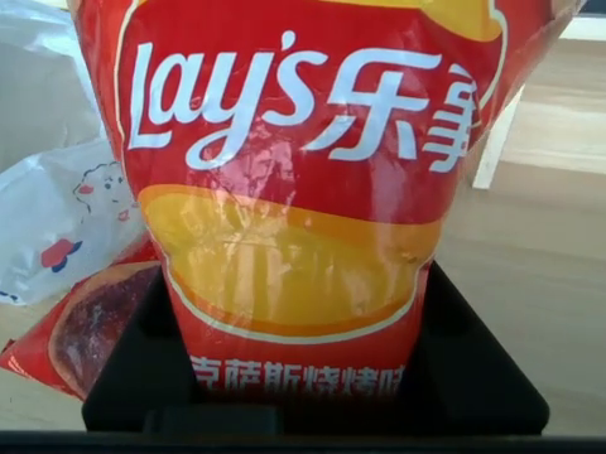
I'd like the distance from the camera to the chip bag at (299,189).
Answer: I'd say 6.1 centimetres.
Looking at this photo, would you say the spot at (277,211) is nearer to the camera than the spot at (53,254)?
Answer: Yes.
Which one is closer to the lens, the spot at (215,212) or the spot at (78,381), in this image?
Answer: The spot at (215,212) is closer to the camera.
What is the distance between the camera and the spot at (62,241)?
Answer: Approximately 25.6 centimetres.
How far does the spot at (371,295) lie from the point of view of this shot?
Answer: Depth: 6.7 centimetres.
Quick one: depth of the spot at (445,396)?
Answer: It's about 6.9 centimetres away.
